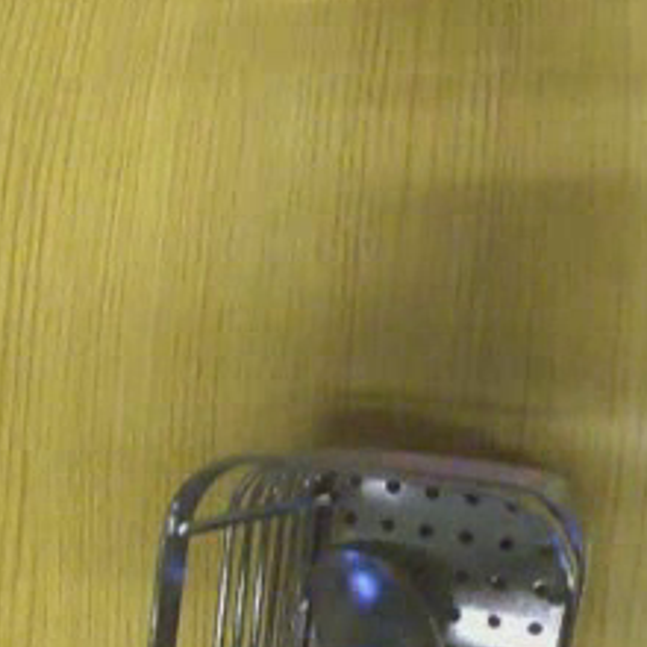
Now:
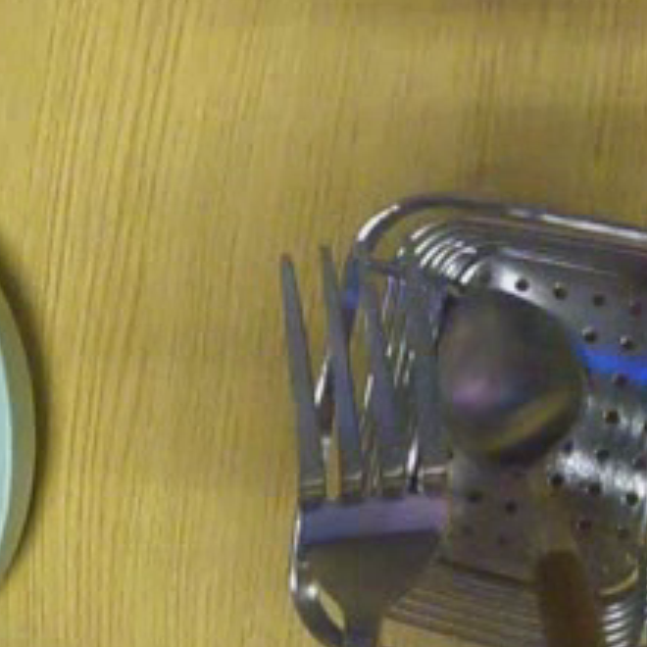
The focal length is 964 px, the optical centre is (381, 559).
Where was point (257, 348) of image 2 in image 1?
[140, 545]
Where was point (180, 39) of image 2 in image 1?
[45, 209]
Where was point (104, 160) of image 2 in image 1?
out of view
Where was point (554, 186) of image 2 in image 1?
[427, 357]
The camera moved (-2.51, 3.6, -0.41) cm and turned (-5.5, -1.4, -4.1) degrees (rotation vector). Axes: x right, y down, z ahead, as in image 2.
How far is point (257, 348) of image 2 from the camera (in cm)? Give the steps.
Match in image 1: (140, 545)
Lens distortion: too large to triangulate
Depth by eye ~ 29.1 cm
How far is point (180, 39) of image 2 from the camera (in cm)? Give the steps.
Match in image 1: (45, 209)
Lens distortion: too large to triangulate
Depth by eye ~ 27.7 cm
